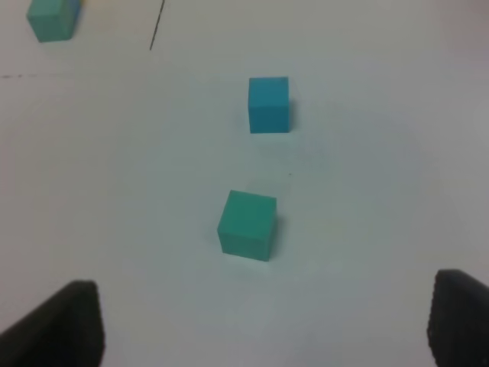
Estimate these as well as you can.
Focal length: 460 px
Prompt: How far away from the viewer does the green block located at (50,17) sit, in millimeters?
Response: 565 mm

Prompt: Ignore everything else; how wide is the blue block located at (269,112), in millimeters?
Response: 39 mm

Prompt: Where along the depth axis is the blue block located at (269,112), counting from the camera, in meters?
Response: 0.457 m

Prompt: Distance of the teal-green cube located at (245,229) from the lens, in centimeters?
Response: 36.3 cm

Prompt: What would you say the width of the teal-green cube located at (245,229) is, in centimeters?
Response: 4.2 cm

